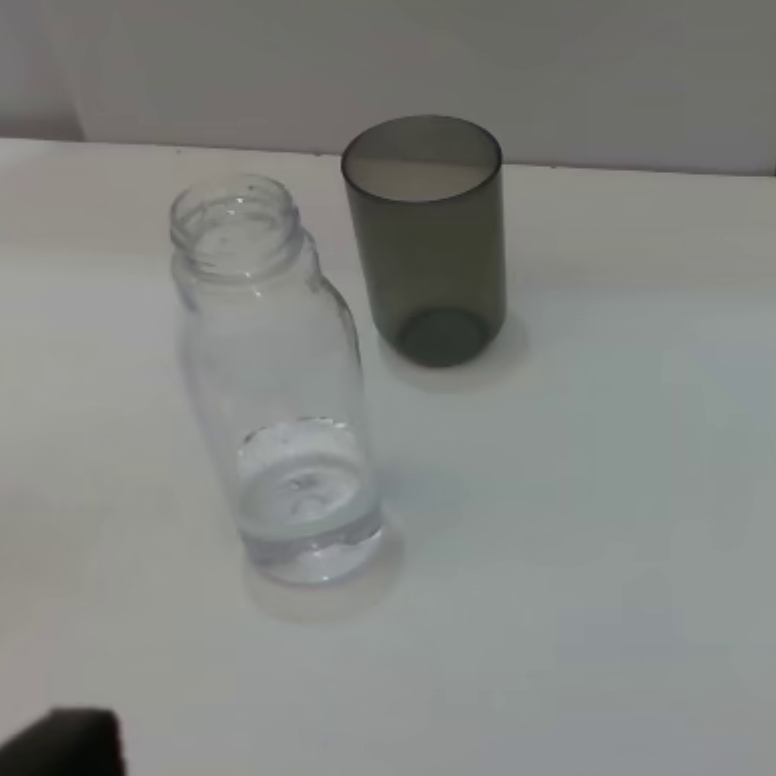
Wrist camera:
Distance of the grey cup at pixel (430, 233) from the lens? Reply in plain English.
Looks like 49.0 cm.

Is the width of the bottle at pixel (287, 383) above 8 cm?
No.

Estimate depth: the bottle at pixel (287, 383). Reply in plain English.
It's 39.5 cm away.

